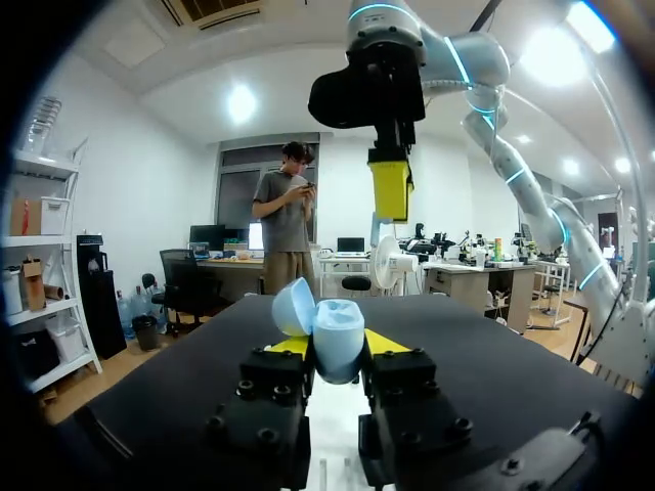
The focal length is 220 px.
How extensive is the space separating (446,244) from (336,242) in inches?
57.19

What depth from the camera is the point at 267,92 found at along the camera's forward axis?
5.643 ft

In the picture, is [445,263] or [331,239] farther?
[331,239]

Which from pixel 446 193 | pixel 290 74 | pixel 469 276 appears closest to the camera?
pixel 469 276

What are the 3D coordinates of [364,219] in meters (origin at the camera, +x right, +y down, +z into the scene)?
(0.363, -0.404, 2.802)

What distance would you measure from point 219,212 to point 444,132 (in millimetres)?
3506

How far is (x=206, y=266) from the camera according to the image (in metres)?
2.056

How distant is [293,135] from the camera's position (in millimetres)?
2752

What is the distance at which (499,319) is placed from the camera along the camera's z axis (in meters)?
1.308

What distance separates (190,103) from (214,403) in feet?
8.902

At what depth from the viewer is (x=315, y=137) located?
2.762 meters

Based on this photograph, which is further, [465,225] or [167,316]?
[465,225]

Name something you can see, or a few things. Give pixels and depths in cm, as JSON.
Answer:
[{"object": "case", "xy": [330, 338], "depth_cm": 9.5}]

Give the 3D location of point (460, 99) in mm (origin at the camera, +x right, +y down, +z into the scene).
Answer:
(1356, -1663, 1653)

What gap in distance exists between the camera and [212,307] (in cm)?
160.0

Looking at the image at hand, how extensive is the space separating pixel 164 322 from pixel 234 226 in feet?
5.746

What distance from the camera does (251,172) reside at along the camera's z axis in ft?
9.459

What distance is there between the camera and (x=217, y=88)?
4.786 feet
